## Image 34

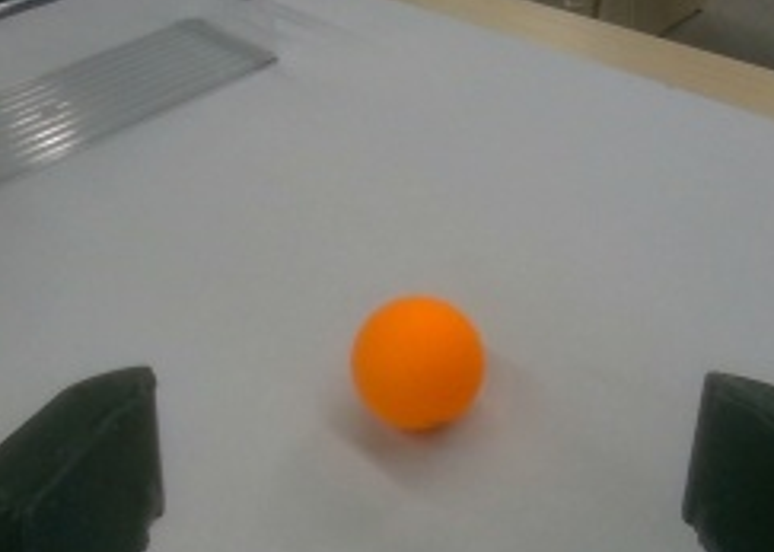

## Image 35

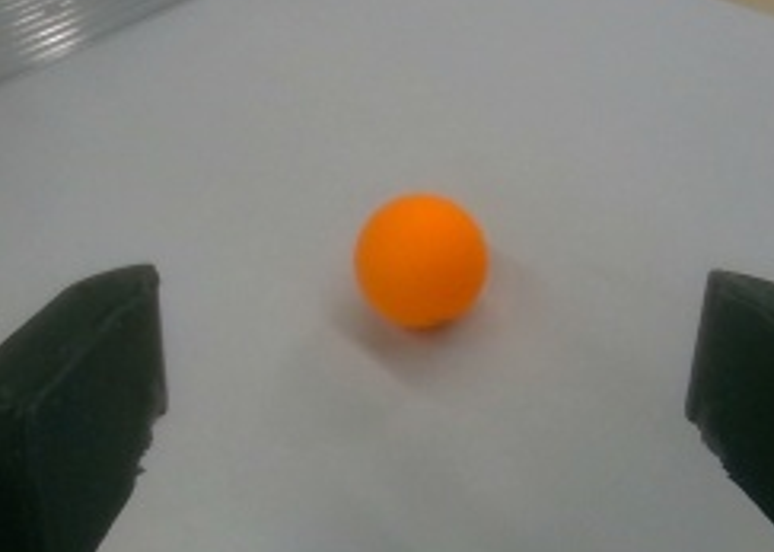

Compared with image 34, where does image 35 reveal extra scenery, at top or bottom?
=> bottom
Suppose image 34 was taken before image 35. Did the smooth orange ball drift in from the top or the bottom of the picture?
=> the bottom
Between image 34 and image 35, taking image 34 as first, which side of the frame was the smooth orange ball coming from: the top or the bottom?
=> the bottom
